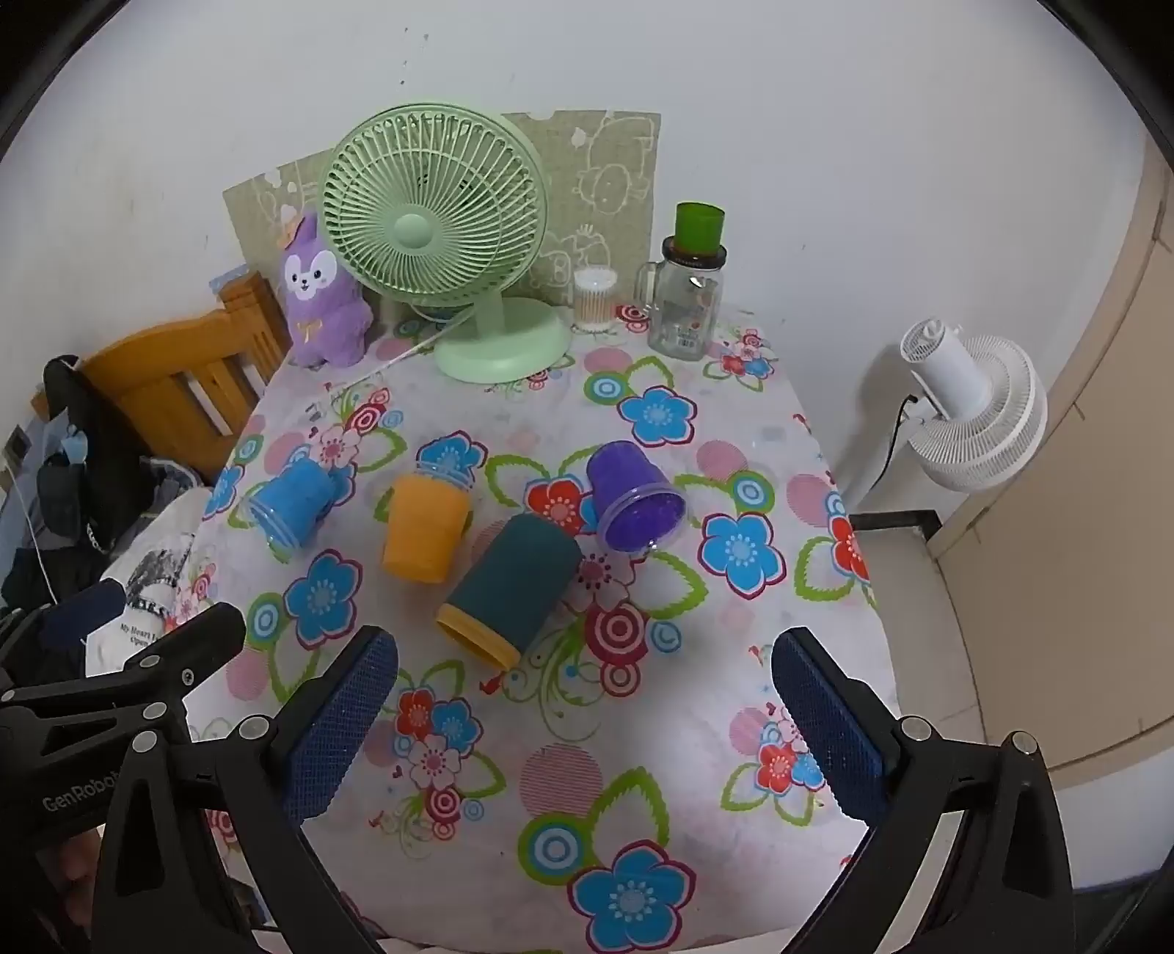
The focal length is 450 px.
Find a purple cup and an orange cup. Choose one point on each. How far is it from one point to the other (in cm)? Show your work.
Purple cup: pixel (637, 505), depth: about 34.8 cm
Orange cup: pixel (430, 501), depth: about 33.8 cm
Offset across the image: about 16.1 cm
Depth offset = 34.8 - 33.8 = 1.0 cm
Distance = sqrt(offset across the image^2 + depth offset^2) = sqrt(16.1^2 + 1.0^2) = 16.1 cm
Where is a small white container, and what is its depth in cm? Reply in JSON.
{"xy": [593, 282], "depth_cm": 51.4}
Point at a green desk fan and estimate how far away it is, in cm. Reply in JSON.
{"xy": [430, 194], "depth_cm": 28.3}
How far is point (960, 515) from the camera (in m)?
1.016
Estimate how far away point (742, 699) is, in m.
0.304
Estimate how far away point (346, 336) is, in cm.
51.1
